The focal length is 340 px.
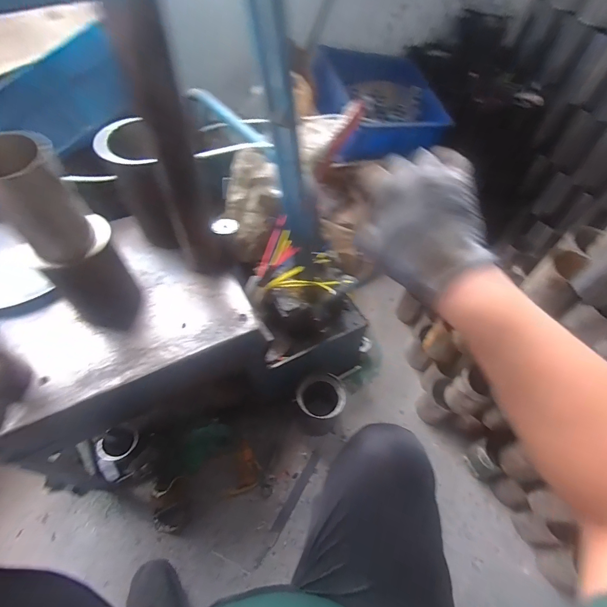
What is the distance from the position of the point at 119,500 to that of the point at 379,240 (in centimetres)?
90.5

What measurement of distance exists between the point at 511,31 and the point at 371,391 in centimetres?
121.6

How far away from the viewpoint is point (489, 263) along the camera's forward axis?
29.1 cm

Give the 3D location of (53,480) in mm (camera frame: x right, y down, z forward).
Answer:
(-613, 442, 828)

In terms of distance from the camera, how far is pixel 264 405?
0.917 m

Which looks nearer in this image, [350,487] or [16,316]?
[350,487]

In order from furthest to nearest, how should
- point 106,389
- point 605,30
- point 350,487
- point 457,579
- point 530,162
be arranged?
point 530,162 → point 605,30 → point 457,579 → point 106,389 → point 350,487

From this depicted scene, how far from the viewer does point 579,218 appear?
1162 millimetres

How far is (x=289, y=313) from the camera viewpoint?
76.5cm

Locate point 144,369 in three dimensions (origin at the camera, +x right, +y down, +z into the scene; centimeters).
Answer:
(-26.0, 11.3, 56.7)

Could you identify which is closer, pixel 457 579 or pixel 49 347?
pixel 49 347

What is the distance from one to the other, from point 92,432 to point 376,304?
0.854 meters

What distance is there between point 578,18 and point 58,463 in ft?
6.086

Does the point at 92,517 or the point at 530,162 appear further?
the point at 530,162

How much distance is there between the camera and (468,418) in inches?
33.64

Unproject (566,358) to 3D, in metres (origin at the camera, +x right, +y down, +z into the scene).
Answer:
(0.212, 0.046, 0.266)

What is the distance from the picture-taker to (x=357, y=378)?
103.4 centimetres

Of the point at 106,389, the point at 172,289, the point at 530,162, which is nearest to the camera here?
the point at 106,389

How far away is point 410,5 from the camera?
1.188m

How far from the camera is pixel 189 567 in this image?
29.29 inches

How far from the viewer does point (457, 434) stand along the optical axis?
963 millimetres

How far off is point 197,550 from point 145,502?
17.0 centimetres

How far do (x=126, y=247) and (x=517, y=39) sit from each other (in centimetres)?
133.4
